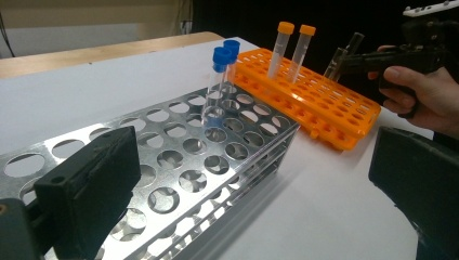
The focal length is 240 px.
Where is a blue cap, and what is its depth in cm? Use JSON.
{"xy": [222, 53], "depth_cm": 21.3}
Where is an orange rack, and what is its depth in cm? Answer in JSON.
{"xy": [333, 112], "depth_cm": 33.2}
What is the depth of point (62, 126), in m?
0.27
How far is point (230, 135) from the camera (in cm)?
20.0
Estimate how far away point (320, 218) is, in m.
0.24
